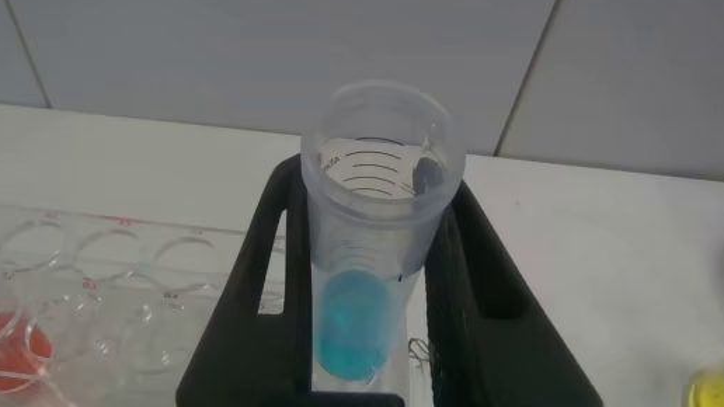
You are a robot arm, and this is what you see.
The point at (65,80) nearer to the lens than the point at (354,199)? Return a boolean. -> False
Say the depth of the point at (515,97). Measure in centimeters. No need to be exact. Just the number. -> 37
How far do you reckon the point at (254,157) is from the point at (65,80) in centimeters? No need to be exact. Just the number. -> 18
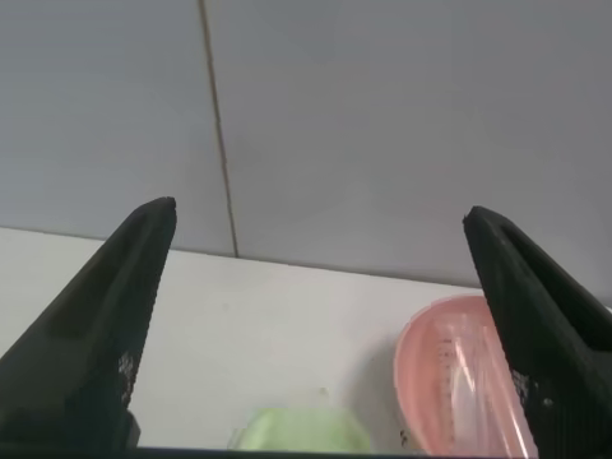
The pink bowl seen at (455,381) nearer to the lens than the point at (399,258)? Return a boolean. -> True
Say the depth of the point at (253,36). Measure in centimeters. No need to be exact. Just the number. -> 28
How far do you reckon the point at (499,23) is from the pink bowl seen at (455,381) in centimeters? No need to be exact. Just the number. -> 25
